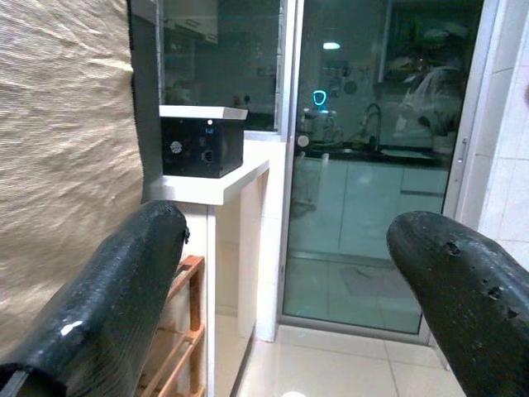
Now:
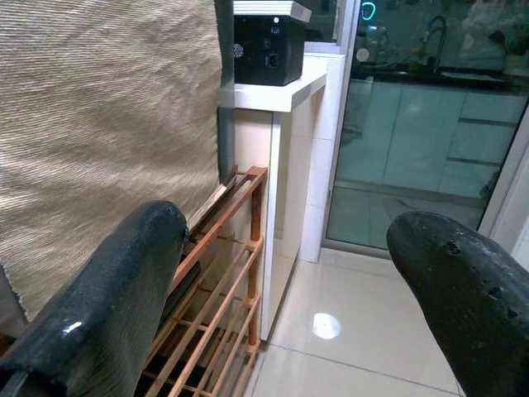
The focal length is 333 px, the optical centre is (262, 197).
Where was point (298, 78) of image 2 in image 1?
[240, 167]
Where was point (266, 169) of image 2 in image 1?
[203, 258]
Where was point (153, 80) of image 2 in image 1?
[56, 204]
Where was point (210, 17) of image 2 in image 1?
[129, 136]
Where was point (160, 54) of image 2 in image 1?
[66, 179]
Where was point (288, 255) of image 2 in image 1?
[243, 335]
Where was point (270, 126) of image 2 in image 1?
[205, 217]
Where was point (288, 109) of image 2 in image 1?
[221, 202]
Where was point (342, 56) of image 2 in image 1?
[283, 143]
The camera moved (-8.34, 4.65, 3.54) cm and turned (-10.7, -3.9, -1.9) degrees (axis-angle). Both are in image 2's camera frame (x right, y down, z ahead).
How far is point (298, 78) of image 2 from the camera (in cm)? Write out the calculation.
Same point in image 1: (240, 167)
Lens distortion: small
With the camera's turn undone = (240, 167) rotated by (10.7, 3.9, 1.9) degrees = (264, 102)
Shift in x = 264 - 298 = -34 px
Pixels from centre = 264 - 262 = 2 px
Depth = (focal length × move right - pixels from centre × move ahead) / shift = (333 × (-8.34) - 2 × 3.54) / (-34) = (-2777.22 - 7.08) / (-34) = -2784.3 / (-34) = 81.9 cm
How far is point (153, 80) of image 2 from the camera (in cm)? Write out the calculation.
Same point in image 1: (56, 204)
Lens distortion: small
With the camera's turn undone = (56, 204) rotated by (10.7, 3.9, 1.9) degrees = (84, 136)
Shift in x = 84 - 153 = -69 px
Pixels from centre = 84 - 262 = -178 px
Depth = (focal length × move right - pixels from centre × move ahead) / shift = (333 × (-8.34) - (-178) × 3.54) / (-69) = (-2777.22 - (-630.12)) / (-69) = -2147.1 / (-69) = 31.1 cm
